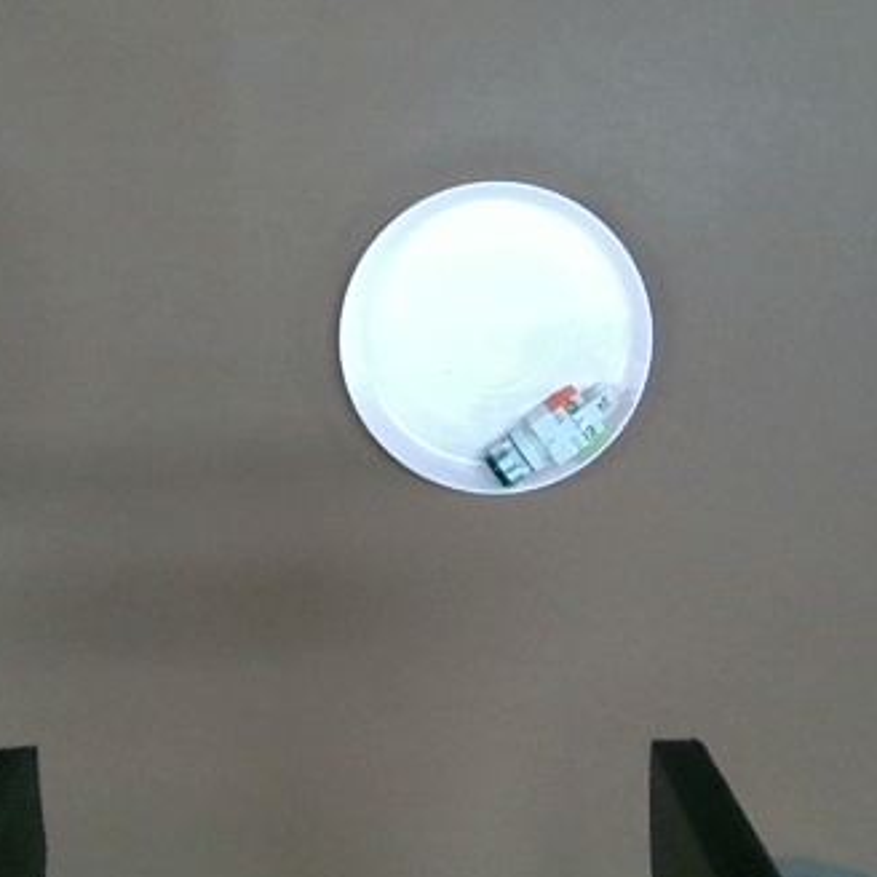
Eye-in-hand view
The plate at (495, 300) measures 184 mm across.
The plate at (495, 300) sits 621 mm from the camera.
